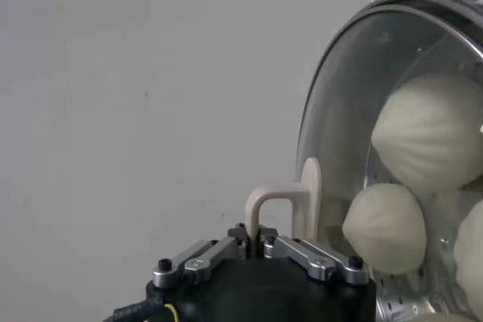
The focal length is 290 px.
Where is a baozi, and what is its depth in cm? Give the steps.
Location: (384, 232)
Edges: (384, 184), (384, 271)
Size in the image = 271 - 184 = 87 px
Physical size ≈ 7.3 cm
Distance = focal length × physical size / size in the image = 290 × 7.3 / 87 = 24.3 cm
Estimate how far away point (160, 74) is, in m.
0.520
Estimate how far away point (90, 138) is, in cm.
52.8
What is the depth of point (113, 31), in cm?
51.1
